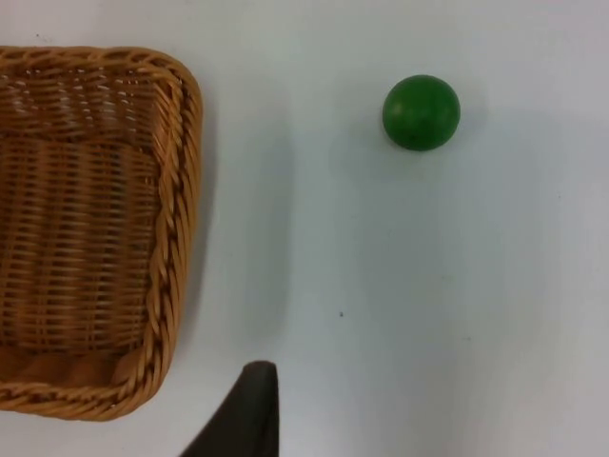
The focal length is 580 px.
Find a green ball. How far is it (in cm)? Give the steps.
Position in the image: (421, 113)
Opposite edges: (383, 112), (460, 112)
Span in the image = 460 - 383 = 77 px
Actual span ≈ 4.4 cm
Distance from the camera = focal length × actual span / span in the image = 580 × 4.4 / 77 = 33.1 cm
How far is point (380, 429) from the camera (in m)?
0.32
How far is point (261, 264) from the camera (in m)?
0.35
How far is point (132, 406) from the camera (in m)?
0.27
